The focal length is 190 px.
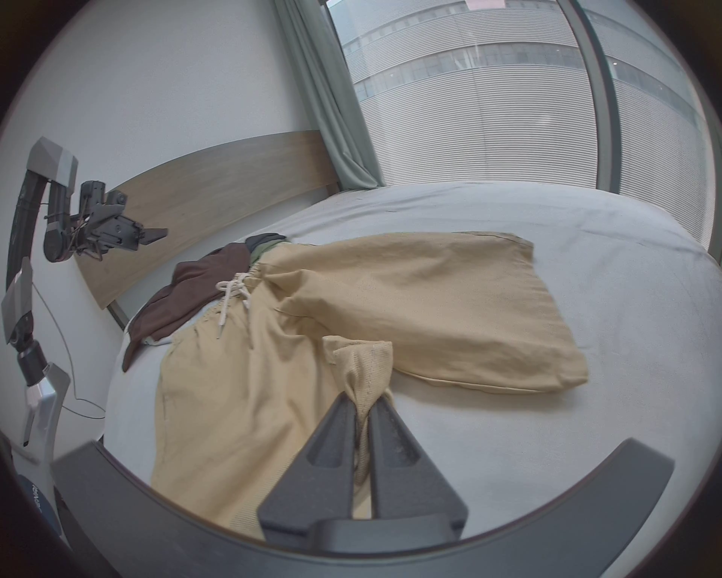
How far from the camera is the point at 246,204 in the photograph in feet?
2.75

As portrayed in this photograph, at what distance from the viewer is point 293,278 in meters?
0.24

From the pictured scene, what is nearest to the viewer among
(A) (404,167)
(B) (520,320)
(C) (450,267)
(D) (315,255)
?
(B) (520,320)

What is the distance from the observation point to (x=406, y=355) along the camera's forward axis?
0.12m

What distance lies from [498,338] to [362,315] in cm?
9.6

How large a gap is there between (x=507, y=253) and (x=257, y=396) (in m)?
0.32

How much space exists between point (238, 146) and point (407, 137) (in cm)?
93.7

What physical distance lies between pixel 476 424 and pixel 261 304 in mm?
263

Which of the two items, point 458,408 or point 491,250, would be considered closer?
point 458,408

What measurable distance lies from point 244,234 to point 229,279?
0.65 m

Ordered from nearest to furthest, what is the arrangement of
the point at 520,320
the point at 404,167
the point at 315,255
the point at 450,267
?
the point at 520,320, the point at 450,267, the point at 315,255, the point at 404,167

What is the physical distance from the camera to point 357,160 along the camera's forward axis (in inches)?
42.04

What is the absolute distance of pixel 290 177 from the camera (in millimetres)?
1006

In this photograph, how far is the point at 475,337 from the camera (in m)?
0.11

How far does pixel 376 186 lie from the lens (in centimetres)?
112.4

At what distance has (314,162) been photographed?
43.43 inches

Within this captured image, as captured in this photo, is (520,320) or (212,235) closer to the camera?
(520,320)

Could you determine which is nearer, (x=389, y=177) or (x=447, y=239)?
(x=447, y=239)

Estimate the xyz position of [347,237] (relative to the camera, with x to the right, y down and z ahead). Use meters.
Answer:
(-0.028, -0.119, 0.438)

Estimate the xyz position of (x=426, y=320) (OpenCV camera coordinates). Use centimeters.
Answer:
(4.6, 2.1, 12.9)

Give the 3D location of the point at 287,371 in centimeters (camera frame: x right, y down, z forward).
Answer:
(-6.5, 7.3, 16.1)

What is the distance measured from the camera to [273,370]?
0.536 feet

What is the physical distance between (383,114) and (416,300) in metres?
1.33
